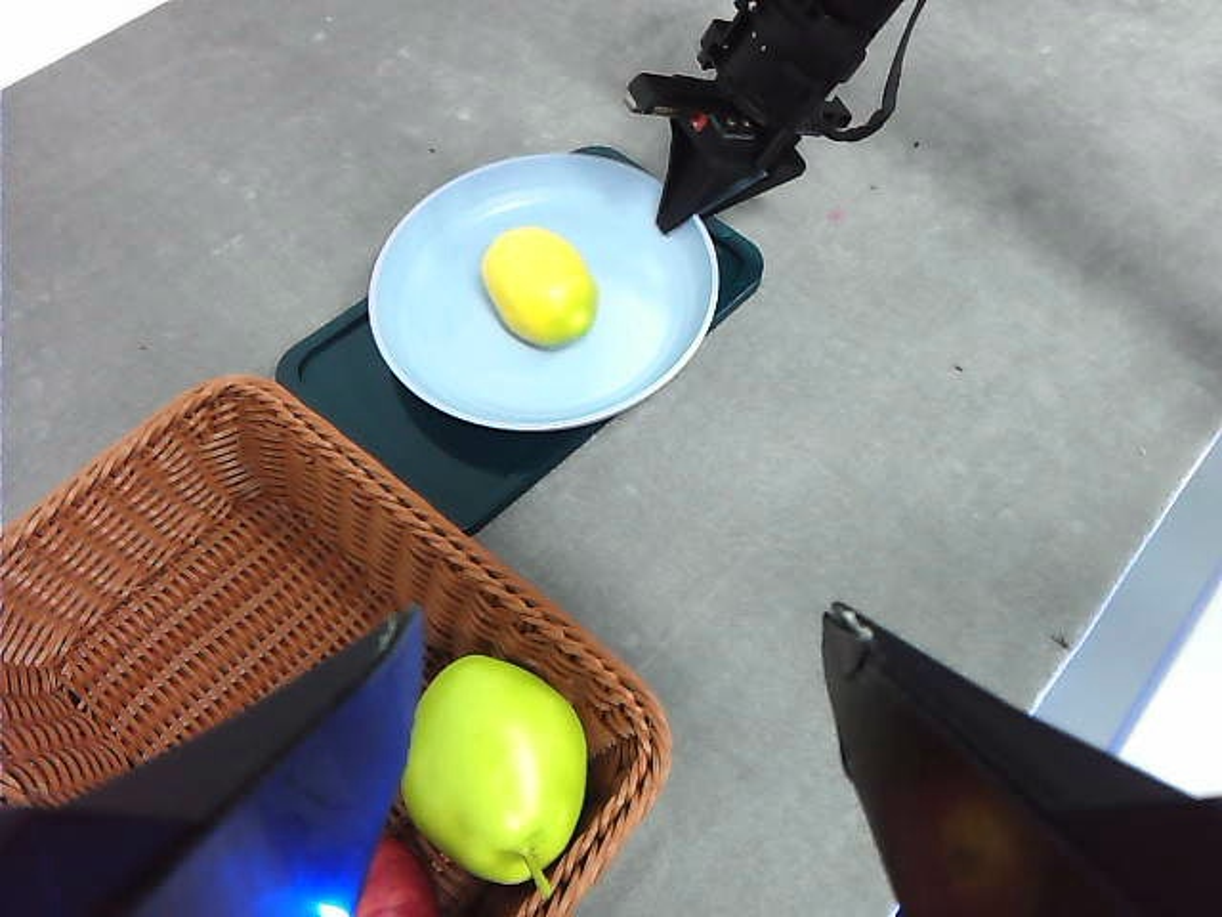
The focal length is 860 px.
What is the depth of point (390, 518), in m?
0.39
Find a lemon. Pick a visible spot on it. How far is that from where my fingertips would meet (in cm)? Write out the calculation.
Where the fingertips would meet: pixel (624, 634), depth ≈ 13.3 cm
Lemon: pixel (541, 285), depth ≈ 46.5 cm
Ahead = object depth - fingertip depth = 46.5 - 13.3 = 33.2 cm
Right of the fingertips ≈ -4.5 cm
Down from the fingertips ≈ -12.0 cm
Total distance = sqrt(ahead^2 + right^2 + down^2) = sqrt(33.2^2 + (-4.5)^2 + (-12.0)^2) = 35.6 cm
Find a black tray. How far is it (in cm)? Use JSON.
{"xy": [468, 469], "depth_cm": 46.6}
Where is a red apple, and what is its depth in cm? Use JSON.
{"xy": [396, 883], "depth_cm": 31.0}
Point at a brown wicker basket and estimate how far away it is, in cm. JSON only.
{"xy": [231, 543], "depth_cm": 44.2}
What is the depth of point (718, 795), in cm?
38.7
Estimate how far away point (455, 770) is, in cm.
31.5
